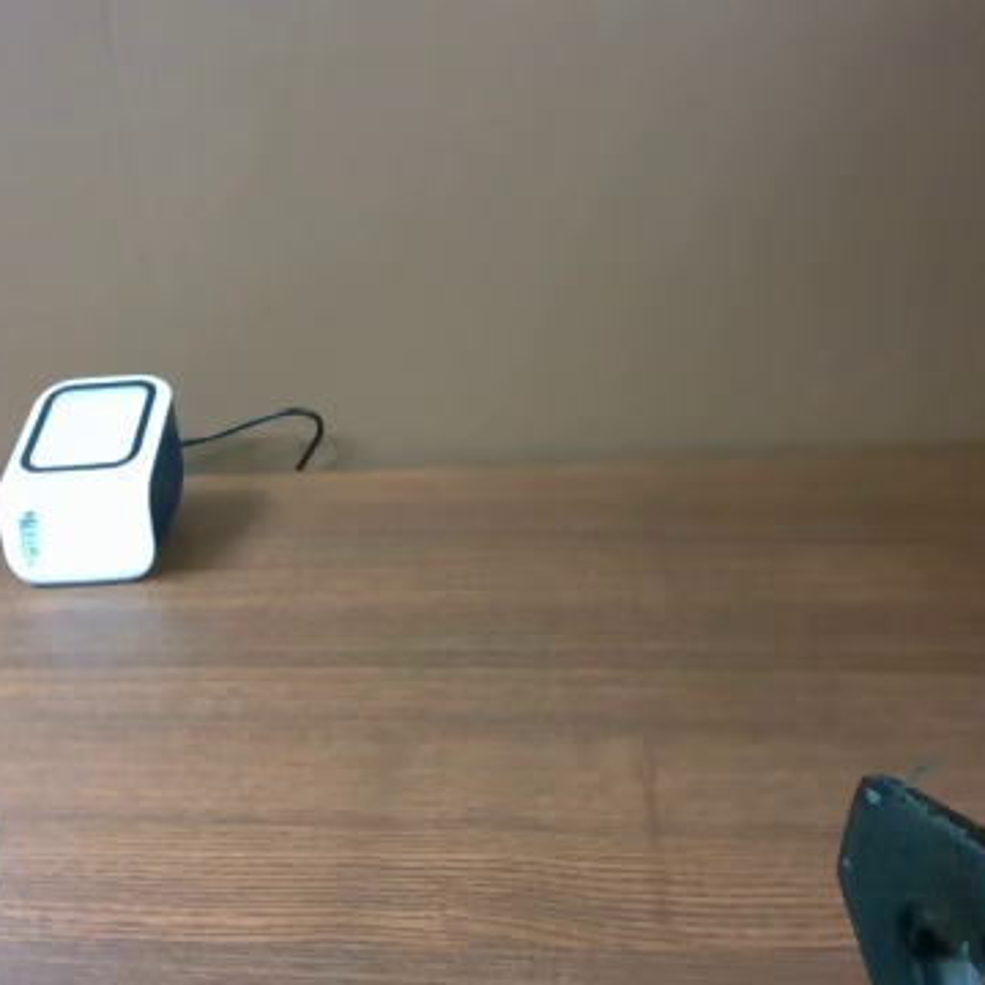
- the scanner near (x=86, y=480) forward distance from tips along the tool axis: 38 centimeters
- the scanner near (x=86, y=480) left/right of gripper: left
